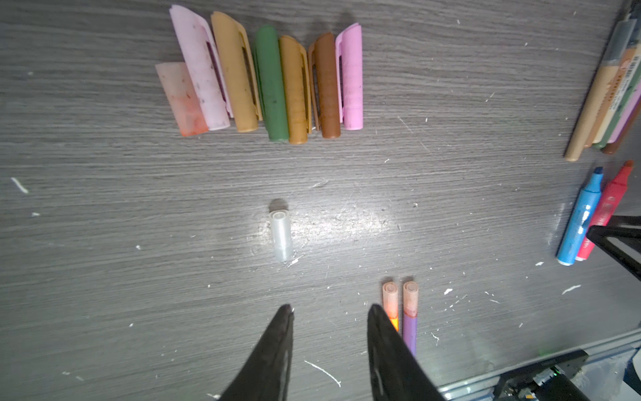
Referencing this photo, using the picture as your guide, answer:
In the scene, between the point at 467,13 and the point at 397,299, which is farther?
the point at 397,299

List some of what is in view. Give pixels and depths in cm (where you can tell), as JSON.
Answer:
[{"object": "peach cap", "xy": [410, 295], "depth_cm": 23.5}, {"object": "clear cap", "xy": [280, 231]}]

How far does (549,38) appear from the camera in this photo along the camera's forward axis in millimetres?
179

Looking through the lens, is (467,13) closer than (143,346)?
Yes

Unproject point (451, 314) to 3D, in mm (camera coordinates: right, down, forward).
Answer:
(159, 148, 288)

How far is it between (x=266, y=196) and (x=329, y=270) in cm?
9.3

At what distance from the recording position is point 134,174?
14.5cm

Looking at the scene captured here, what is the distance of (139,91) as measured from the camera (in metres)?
0.130

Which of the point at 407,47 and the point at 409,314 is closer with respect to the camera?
the point at 407,47

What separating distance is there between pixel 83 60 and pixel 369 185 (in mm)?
190

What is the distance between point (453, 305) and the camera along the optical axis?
11.09 inches

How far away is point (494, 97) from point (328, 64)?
0.484ft

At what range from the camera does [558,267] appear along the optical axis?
30.7cm

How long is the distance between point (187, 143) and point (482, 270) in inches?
12.84

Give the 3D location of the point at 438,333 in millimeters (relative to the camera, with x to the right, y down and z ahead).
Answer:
(146, 177, 298)

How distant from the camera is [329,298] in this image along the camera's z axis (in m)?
0.227

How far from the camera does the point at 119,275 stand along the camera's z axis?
0.167 m

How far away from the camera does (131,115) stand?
0.134 m
